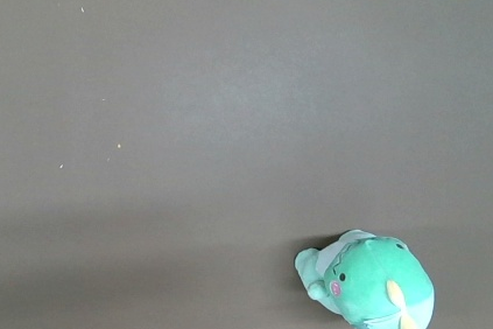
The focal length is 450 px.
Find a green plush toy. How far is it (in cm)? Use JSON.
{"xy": [365, 278], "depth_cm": 44.3}
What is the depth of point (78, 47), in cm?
57.7
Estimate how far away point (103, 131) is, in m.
0.591
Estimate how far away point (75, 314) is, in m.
0.621
